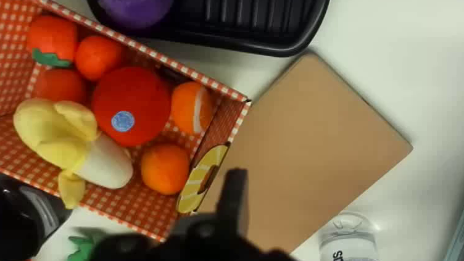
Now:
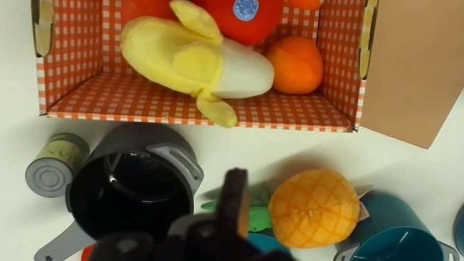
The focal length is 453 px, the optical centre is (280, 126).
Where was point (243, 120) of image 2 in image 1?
[88, 204]
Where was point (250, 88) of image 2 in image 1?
[103, 183]
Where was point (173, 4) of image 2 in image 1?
[56, 105]
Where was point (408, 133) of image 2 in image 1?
hidden
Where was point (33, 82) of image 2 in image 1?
out of view
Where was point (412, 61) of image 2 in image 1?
[274, 197]
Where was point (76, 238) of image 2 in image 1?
out of view
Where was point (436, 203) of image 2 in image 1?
out of view
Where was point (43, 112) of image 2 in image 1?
out of view
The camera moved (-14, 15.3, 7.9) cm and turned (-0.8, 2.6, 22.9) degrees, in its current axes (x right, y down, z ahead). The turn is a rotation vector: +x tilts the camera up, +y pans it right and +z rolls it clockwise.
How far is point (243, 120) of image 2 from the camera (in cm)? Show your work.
Same point in image 1: (88, 204)
Lens distortion: small
With the camera's turn undone = (88, 204) rotated by (0.8, -2.6, -22.9) degrees = (110, 273)
Parallax in y = 273 - 120 = 153 px
Pixels from centre = 273 - 126 = 147 px
Depth = (focal length · move down - pixels from centre · move ahead) / parallax = (453 · 15.3 - 147 · 7.9) / 153 = (6930.9 - 1161.3) / 153 = 5769.6 / 153 = 37.7 cm
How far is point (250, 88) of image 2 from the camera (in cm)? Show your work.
Same point in image 1: (103, 183)
Lens distortion: small
With the camera's turn undone = (103, 183) rotated by (0.8, -2.6, -22.9) degrees = (116, 247)
Parallax in y = 247 - 88 = 159 px
Pixels from centre = 247 - 126 = 121 px
Depth = (focal length · move down - pixels from centre · move ahead) / parallax = (453 · 15.3 - 121 · 7.9) / 159 = (6930.9 - 955.9) / 159 = 5975 / 159 = 37.6 cm
